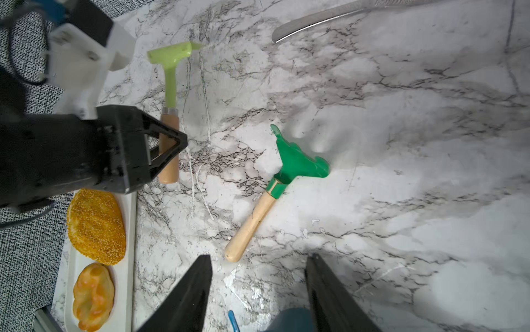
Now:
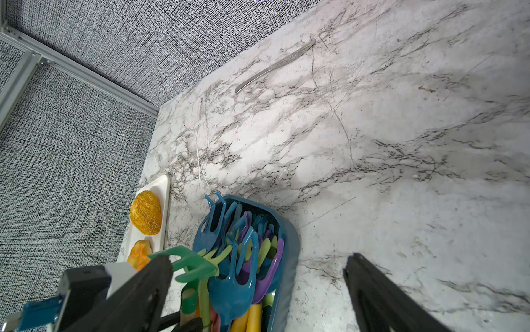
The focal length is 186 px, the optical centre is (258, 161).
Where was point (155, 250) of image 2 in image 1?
[118, 287]
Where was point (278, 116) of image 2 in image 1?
[387, 134]
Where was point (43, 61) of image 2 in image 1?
out of view
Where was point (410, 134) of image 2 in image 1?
out of view
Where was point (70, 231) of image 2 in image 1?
out of view
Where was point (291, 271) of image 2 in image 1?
out of view
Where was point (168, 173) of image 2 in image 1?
hidden
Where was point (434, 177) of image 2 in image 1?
out of view
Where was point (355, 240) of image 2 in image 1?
out of view
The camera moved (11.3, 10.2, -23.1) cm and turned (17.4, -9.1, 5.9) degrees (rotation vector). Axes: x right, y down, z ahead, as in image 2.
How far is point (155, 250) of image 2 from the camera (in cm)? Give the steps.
Same point in image 1: (118, 287)
Lens distortion: small, but non-square pixels can throw off triangulation
Depth ≈ 52.2 cm
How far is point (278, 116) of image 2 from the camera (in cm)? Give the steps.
Same point in image 1: (387, 134)
Lens distortion: small
Corrected for the turn = (387, 134) rotated by (-17.4, 9.1, -5.9) degrees = (434, 175)
Shift in x = 434 - 278 = 156 px
Pixels from centre = 434 - 258 = 176 px
Depth = (focal length · move right - pixels from centre · move ahead) / shift = (186 · 11.3 - 176 · (-23.1)) / 156 = (2101.8 - (-4065.6)) / 156 = 6167.4 / 156 = 39.5 cm
